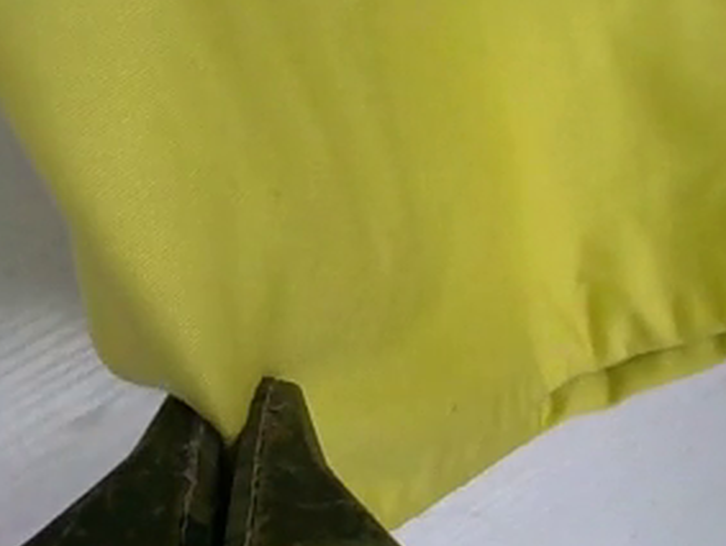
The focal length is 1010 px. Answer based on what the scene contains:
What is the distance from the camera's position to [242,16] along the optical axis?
20.9 cm

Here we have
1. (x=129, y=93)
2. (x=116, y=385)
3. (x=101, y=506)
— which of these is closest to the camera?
(x=101, y=506)

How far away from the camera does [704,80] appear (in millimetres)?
251

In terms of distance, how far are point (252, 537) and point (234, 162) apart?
132 millimetres

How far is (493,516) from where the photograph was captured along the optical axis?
326 millimetres

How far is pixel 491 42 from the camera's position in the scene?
0.790 ft

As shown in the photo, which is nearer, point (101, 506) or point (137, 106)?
point (101, 506)

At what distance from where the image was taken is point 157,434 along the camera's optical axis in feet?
0.378

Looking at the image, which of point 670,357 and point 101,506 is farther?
point 670,357

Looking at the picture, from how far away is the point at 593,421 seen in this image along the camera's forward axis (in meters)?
0.336

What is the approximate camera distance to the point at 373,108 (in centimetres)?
22.7

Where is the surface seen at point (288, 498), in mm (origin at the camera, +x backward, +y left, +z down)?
(-96, 7, 22)

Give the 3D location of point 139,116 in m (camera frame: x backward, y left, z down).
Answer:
(-0.192, 0.043, -0.030)

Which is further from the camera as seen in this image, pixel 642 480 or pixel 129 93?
pixel 642 480

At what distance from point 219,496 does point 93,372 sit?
0.542 feet

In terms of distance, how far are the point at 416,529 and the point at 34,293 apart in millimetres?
140

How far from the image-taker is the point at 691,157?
25.4 cm

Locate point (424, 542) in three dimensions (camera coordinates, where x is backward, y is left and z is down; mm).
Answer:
(-315, -19, 84)

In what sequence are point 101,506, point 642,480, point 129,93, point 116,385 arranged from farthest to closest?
1. point 642,480
2. point 116,385
3. point 129,93
4. point 101,506

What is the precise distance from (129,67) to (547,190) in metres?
0.111

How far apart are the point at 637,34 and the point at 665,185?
0.038 meters

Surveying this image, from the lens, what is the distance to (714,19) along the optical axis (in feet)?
0.814

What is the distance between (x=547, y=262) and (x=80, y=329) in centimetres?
11.9
